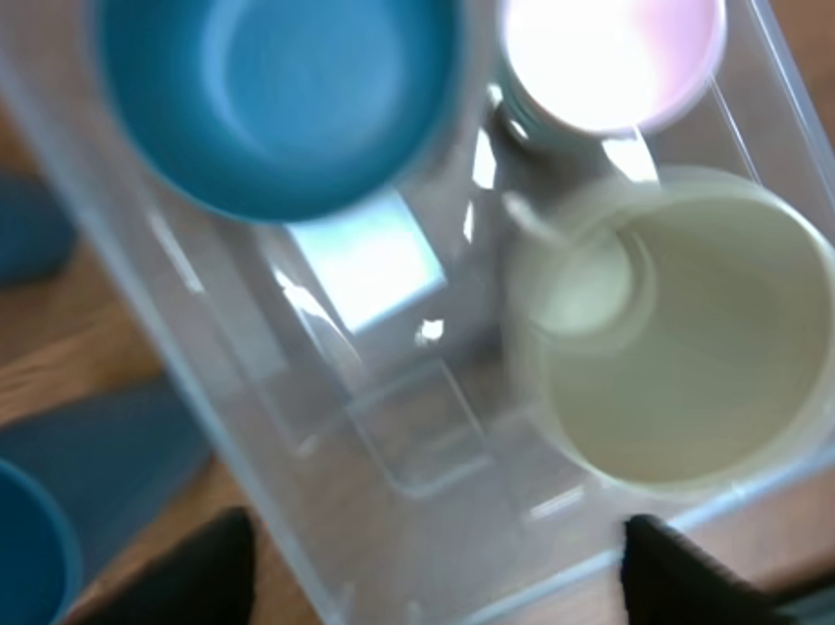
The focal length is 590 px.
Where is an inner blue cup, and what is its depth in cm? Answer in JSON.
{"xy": [283, 98], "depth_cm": 32.1}
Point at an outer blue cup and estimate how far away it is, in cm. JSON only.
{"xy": [0, 515], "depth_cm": 29.1}
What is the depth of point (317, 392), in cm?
38.3
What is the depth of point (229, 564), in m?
0.084
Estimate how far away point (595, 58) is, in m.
0.206
